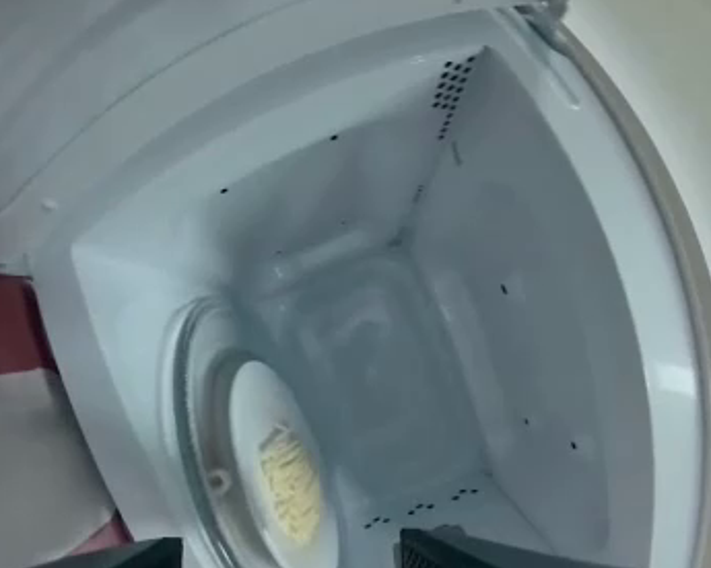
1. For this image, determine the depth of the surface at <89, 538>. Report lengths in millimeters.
around 66 mm
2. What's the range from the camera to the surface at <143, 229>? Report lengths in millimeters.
around 117 mm
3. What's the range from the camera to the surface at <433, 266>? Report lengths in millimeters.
around 304 mm
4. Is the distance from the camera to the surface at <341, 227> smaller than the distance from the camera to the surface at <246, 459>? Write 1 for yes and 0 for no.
0
